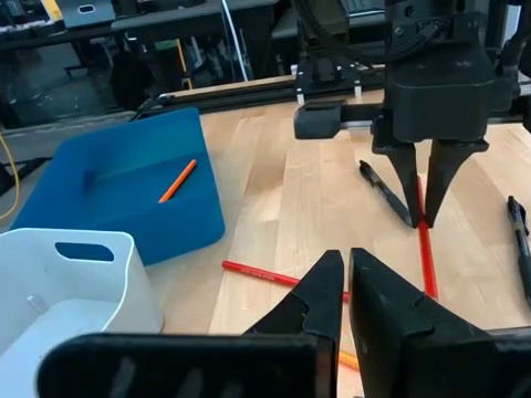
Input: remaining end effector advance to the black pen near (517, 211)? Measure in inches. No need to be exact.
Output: About 8 in.
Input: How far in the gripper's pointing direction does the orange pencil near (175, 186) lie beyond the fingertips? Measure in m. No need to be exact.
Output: About 0.34 m.
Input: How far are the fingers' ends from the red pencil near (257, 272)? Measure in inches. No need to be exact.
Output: About 9 in.
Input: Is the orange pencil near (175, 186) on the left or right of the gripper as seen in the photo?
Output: Left.
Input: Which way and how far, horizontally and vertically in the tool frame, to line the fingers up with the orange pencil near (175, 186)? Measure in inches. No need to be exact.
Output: Left 7 in / down 3 in.
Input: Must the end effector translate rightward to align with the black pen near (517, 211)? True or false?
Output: True.
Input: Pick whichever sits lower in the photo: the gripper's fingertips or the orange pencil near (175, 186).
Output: The gripper's fingertips.
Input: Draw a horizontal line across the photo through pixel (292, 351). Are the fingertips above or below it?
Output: Above.
